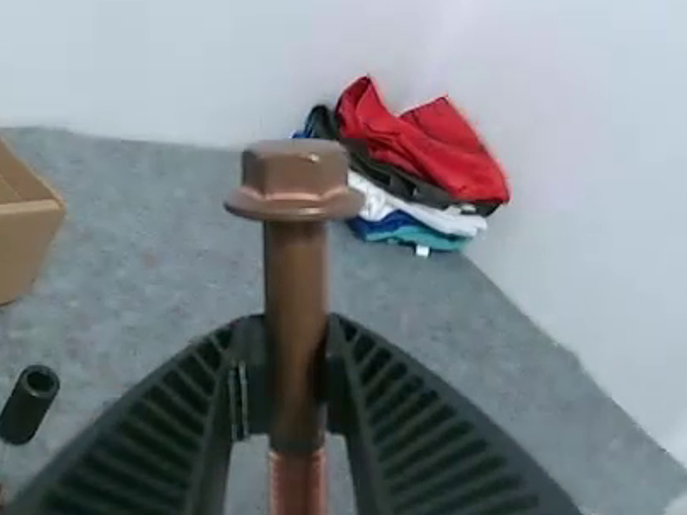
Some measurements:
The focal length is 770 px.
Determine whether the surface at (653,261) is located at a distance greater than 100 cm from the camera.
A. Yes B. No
B.
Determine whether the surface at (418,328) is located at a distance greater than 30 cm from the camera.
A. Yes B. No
A.
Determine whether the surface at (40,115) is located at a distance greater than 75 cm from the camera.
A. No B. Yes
A.
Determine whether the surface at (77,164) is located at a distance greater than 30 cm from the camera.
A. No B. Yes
B.
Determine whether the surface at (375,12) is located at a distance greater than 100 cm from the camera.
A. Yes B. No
B.
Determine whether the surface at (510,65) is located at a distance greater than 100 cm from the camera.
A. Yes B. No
B.
